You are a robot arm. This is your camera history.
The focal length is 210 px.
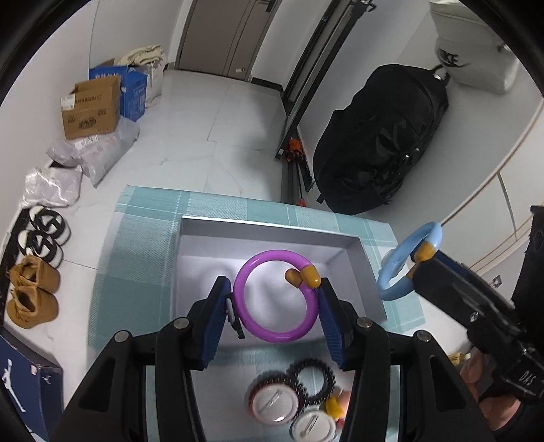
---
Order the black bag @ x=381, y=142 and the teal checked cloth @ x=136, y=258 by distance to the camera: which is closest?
The teal checked cloth
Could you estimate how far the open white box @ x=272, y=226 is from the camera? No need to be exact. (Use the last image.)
18 centimeters
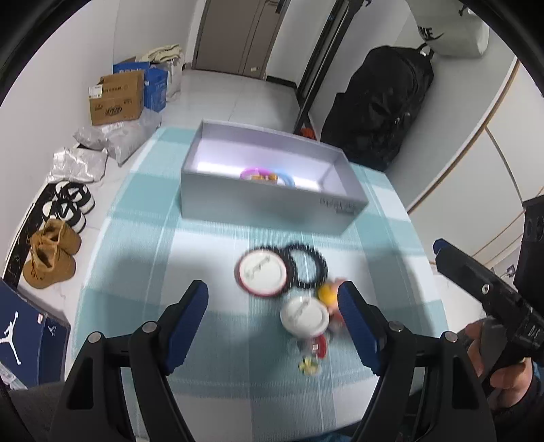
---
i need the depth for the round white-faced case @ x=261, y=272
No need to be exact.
17 centimeters
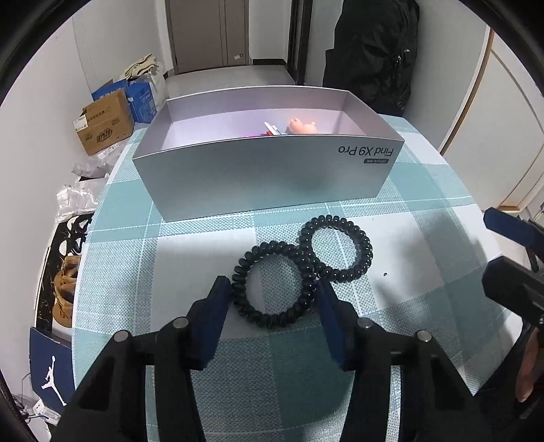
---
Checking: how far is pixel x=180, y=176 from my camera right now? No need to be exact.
12 centimeters
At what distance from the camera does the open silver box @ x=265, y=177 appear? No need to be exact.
13 centimeters
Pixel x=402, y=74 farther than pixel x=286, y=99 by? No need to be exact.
12 centimeters
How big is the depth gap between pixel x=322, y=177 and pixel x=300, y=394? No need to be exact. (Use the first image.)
42 centimeters
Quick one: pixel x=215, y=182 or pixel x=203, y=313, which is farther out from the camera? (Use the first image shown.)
Pixel x=215, y=182
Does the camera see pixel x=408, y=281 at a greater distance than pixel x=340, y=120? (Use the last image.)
No
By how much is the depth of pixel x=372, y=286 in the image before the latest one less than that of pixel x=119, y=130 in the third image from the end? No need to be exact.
45 centimeters
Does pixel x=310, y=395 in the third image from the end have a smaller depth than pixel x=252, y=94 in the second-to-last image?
Yes
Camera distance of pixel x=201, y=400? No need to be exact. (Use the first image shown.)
13 centimeters
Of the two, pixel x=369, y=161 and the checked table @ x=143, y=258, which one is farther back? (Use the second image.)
Pixel x=369, y=161
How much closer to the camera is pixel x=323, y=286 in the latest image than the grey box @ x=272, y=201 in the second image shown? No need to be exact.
8 centimeters
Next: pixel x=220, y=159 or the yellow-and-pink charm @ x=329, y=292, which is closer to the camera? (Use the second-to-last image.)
The yellow-and-pink charm @ x=329, y=292
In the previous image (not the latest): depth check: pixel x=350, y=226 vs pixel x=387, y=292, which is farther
Pixel x=350, y=226
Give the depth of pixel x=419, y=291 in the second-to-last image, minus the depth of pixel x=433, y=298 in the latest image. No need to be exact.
11 centimeters
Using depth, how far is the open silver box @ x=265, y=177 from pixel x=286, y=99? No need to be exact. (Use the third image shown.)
10 centimeters
